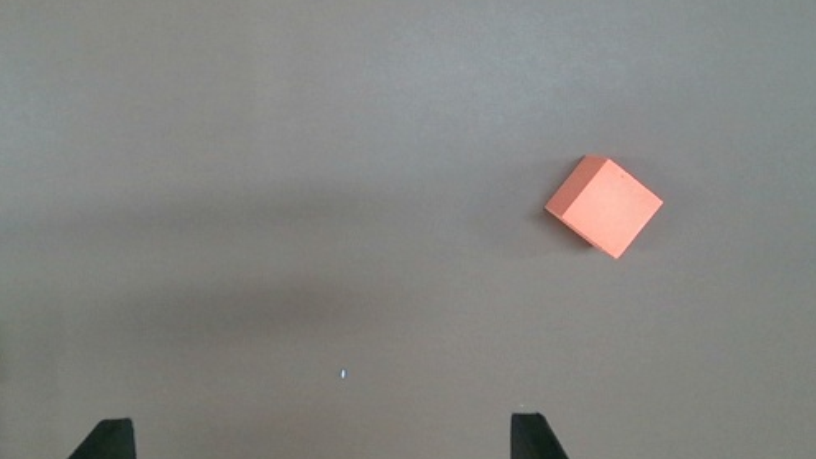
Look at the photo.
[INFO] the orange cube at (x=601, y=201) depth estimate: 52.7 cm
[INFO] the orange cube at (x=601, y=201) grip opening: 7.5 cm
